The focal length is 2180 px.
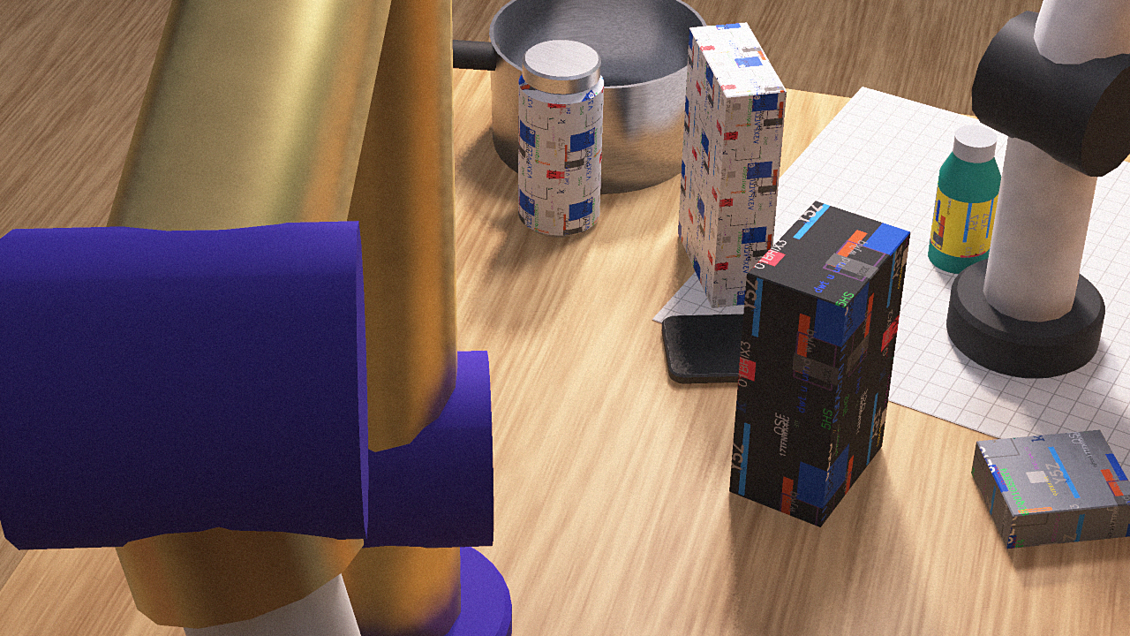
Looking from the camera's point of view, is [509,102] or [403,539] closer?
[403,539]

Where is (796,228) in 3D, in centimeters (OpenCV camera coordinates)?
(14.2, -5.5, 133.4)

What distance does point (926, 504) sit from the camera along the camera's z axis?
4.564 feet

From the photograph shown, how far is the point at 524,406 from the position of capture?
4.804 ft

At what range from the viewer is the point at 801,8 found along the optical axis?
3.75 m

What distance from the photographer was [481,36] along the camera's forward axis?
3.65 meters

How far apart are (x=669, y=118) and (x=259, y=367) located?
100.4cm

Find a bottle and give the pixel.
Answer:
[965,201]

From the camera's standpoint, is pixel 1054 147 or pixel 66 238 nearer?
pixel 66 238

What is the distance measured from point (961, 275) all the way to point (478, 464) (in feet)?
1.70

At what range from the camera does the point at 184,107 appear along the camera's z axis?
759 millimetres

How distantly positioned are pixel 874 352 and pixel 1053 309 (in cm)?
20.0

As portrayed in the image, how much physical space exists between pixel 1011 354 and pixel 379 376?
544 millimetres

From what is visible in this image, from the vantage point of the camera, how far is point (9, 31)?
3.64 metres

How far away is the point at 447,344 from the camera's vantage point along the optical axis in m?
1.13

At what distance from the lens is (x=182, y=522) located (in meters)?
0.70

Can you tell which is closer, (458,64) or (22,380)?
(22,380)

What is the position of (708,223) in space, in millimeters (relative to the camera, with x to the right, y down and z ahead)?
(101, -66, 1538)
